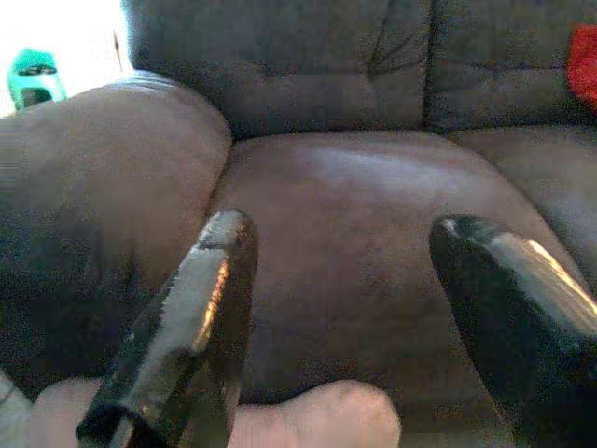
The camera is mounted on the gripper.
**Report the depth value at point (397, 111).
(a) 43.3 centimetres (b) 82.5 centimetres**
(b)

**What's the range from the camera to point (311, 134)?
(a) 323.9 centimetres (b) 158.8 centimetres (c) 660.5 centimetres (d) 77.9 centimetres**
(d)

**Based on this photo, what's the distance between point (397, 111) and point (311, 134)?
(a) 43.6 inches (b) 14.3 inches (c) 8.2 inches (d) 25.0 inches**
(c)

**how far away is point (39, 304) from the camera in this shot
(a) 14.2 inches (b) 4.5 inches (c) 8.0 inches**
(a)

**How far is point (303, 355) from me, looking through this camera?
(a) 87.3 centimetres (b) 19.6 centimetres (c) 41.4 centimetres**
(c)

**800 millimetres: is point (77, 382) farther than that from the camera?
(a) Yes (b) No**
(b)

